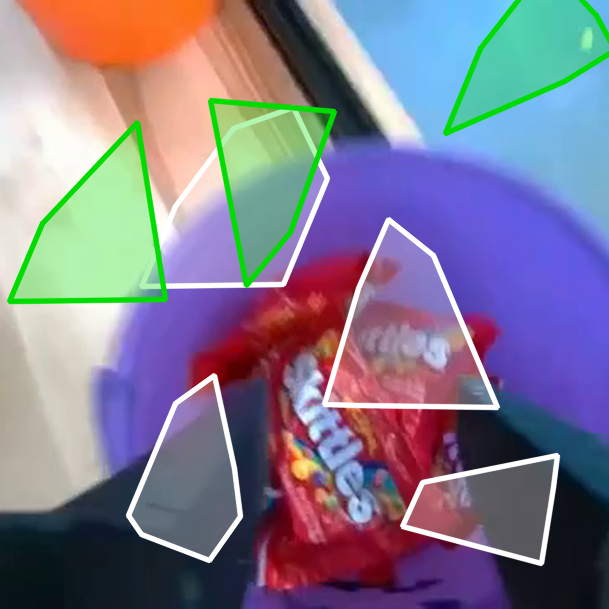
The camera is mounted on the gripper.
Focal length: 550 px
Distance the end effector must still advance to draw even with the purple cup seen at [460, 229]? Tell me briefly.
Approx. 2.6 inches.
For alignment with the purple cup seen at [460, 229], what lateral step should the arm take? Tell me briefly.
1.2 inches right, approximately.
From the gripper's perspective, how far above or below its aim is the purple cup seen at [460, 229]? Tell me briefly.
0.8 inches up in the tool frame.
